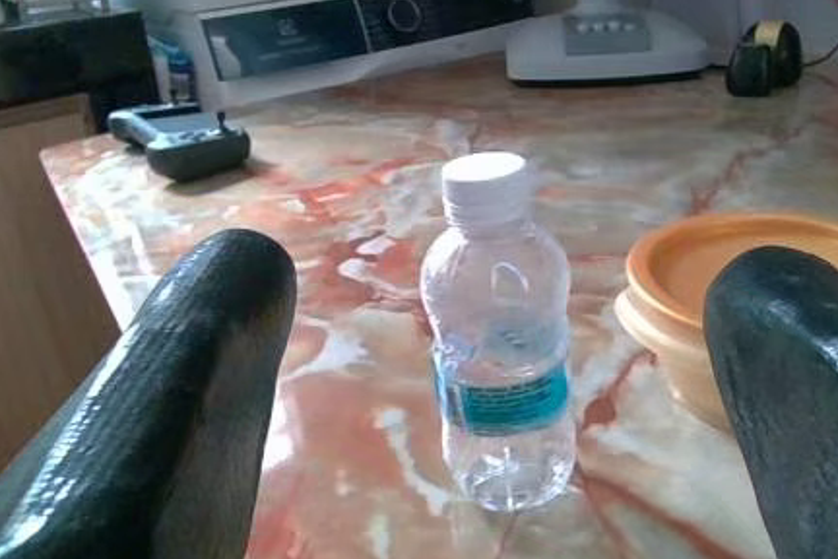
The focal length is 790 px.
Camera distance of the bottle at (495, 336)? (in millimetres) About 272 mm.
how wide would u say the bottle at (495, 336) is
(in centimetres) Just about 4.8 cm.
